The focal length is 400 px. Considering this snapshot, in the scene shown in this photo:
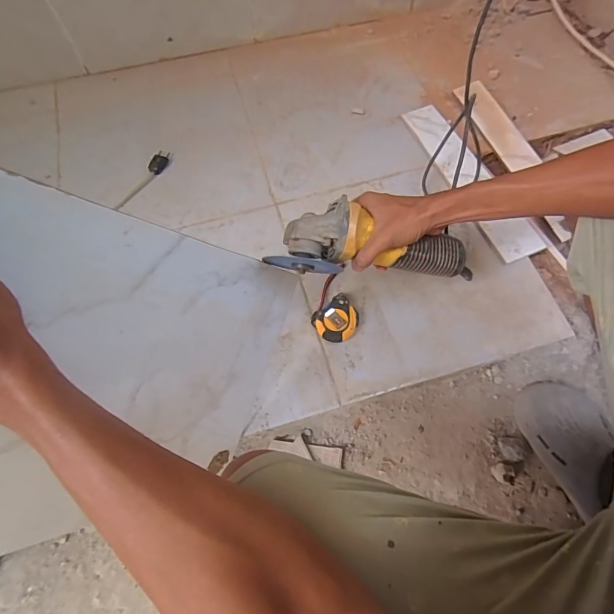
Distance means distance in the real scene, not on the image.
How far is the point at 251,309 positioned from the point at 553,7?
3.738ft

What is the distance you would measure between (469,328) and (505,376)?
0.104 m

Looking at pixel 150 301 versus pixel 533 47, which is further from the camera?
pixel 533 47

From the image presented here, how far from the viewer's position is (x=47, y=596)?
1.881 ft

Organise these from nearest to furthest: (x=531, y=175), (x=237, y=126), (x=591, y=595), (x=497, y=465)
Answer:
(x=591, y=595) → (x=531, y=175) → (x=497, y=465) → (x=237, y=126)

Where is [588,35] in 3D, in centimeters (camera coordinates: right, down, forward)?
(67.4, -64.9, 94.8)

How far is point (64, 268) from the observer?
0.321 meters

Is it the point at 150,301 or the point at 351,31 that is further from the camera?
the point at 351,31

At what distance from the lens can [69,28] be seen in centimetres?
88.7

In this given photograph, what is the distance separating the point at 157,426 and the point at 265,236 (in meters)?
0.409

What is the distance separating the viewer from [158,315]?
15.93 inches

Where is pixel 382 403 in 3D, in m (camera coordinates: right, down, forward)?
(0.126, 0.160, 0.658)

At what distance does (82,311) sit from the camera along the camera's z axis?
34.2cm

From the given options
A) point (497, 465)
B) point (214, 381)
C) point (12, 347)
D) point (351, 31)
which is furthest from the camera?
point (351, 31)

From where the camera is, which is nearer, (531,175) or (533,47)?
(531,175)

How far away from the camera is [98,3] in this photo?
860mm

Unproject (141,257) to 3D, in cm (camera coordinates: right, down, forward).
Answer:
(-15.4, -4.6, 36.7)

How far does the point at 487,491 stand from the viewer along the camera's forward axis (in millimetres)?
608

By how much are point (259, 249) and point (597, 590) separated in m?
0.625

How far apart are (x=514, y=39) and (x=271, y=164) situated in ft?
2.261

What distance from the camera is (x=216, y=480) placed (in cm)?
26.0

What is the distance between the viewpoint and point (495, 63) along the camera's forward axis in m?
0.917

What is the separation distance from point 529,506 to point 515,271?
0.377 m
